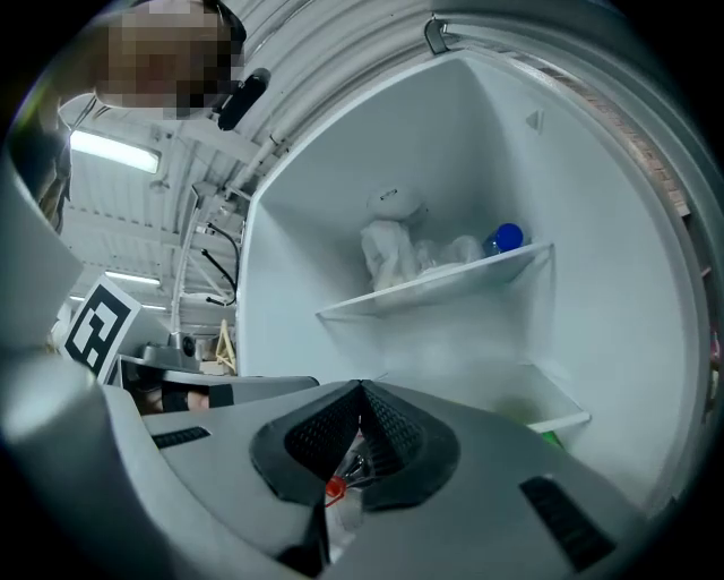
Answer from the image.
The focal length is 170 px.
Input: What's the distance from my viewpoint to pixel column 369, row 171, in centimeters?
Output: 28.3
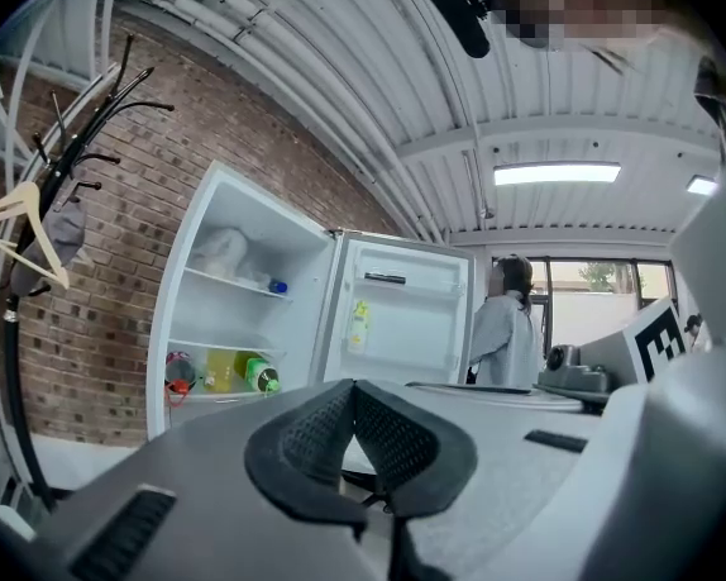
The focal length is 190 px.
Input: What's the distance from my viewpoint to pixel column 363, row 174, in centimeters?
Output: 170.8
